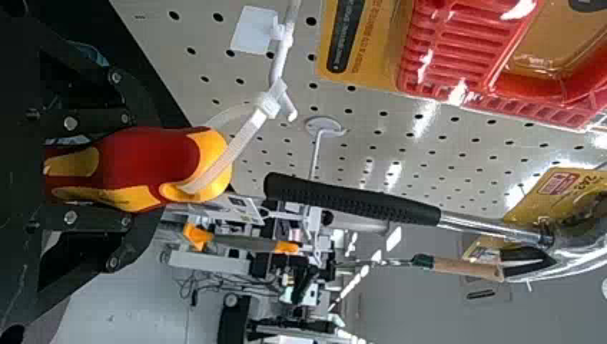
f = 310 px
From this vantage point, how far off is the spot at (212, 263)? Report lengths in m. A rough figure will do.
Approximately 1.31 m
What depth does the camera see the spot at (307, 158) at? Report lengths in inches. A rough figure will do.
Approximately 14 in
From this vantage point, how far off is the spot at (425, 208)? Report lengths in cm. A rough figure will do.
Approximately 23 cm
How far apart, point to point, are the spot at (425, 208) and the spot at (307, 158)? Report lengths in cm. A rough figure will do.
Approximately 16 cm
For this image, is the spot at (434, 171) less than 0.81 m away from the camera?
Yes
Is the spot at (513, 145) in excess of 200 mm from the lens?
Yes
